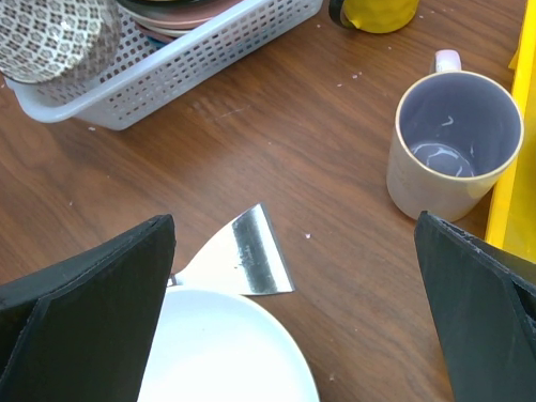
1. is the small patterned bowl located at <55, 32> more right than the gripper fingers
no
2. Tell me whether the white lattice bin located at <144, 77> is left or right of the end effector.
left
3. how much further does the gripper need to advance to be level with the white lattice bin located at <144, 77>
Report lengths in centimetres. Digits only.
23.0
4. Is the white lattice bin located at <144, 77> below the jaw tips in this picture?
no
